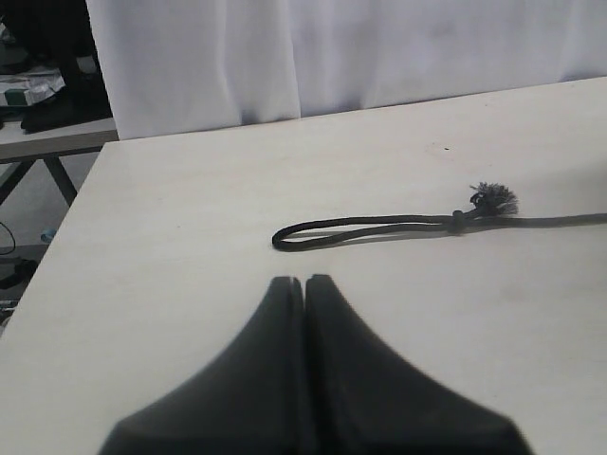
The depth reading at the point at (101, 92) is 77.4 cm.
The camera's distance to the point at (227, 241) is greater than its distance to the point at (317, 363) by 36.3 cm.
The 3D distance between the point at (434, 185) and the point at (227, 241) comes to 22.5 cm.
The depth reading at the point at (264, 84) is 64.4 cm.
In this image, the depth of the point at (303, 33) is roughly 61.2 cm.
